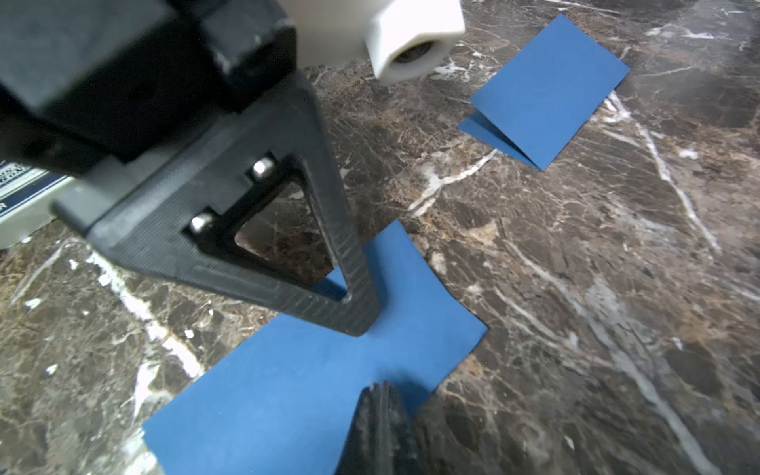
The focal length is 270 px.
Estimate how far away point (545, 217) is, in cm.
13.8
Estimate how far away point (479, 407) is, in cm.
9.8
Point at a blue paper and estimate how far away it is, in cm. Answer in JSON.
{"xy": [547, 91], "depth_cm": 16.8}
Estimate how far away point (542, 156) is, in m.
0.154
